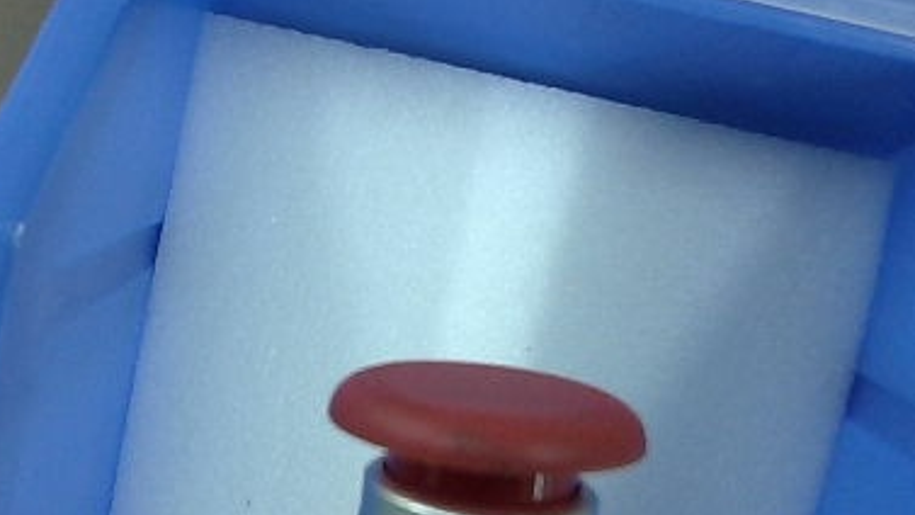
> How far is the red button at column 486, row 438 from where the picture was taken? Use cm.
around 14.6 centimetres
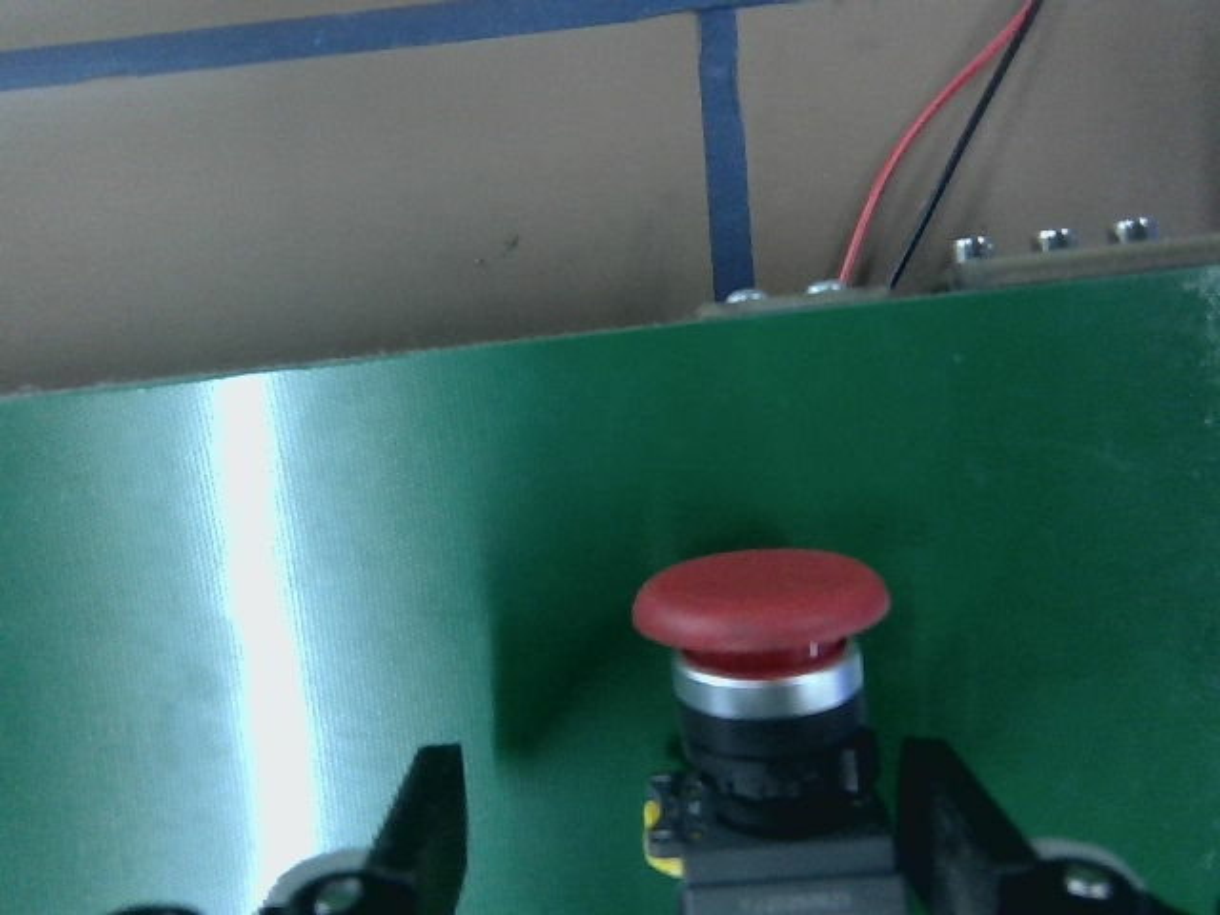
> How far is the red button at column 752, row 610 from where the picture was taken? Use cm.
around 13.9 centimetres
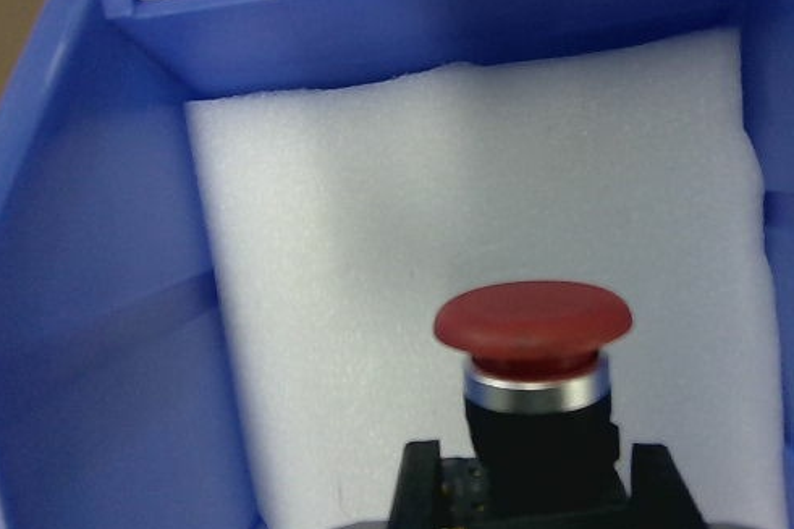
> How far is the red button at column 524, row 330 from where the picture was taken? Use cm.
around 13.4 centimetres
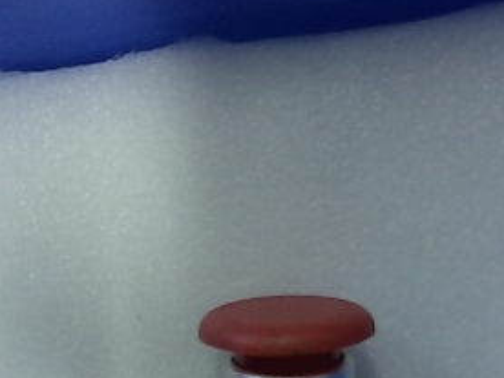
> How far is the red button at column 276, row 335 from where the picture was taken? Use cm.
around 17.2 centimetres
